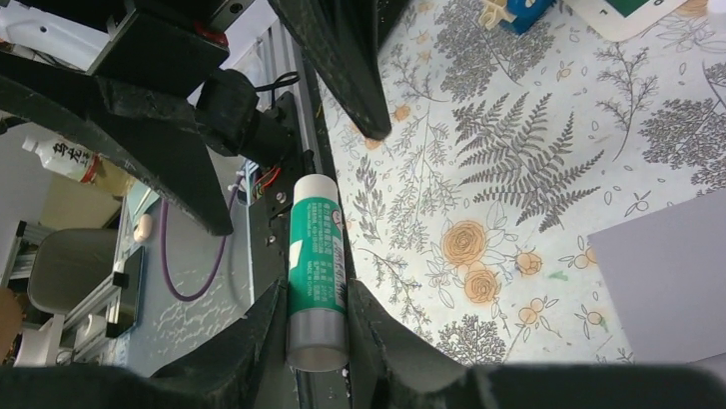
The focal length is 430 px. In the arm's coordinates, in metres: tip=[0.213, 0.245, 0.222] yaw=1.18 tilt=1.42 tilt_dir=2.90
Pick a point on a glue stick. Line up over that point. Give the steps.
Glue stick: at (318, 349)
Spot straight below the gripper: (542, 371)
Error right in the picture ≈ 0.011 m, ignoring height (the point only appears left of the landing spot because of the viewpoint)
Error up in the picture ≈ -0.025 m, ignoring height (the point only appears above the landing spot because of the viewpoint)
Picture right, in the arm's axes = (cos(yaw), sin(yaw)) = (cos(1.18), sin(1.18)) = (0.381, 0.925)
Picture up, in the arm's axes = (-sin(yaw), cos(yaw)) = (-0.925, 0.381)
Move = error right × picture right + error up × picture up = 0.011 × (0.381, 0.925) + (-0.025) × (-0.925, 0.381) = (0.027, 0.001) m
New position = tip + move = (0.213, 0.245) + (0.027, 0.001) = (0.240, 0.246) m
Length of the move = √(0.027² + 0.001²) = 0.027 m
Lined up before moving (within 0.02 m)? 0.027 ≥ 0.02, so no
